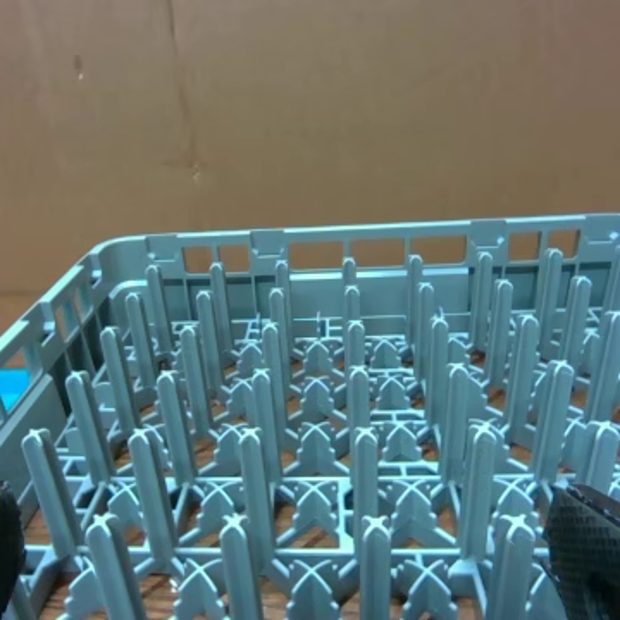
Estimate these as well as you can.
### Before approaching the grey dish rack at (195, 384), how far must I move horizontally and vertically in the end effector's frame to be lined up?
Aligning the claw with the grey dish rack at (195, 384) in the gripper's frame takes 2.5 in left and 5.4 in down.

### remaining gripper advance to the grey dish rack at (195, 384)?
Along where the gripper points, the separation between its tips and the grey dish rack is 10.2 in.

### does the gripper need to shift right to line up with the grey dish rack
no

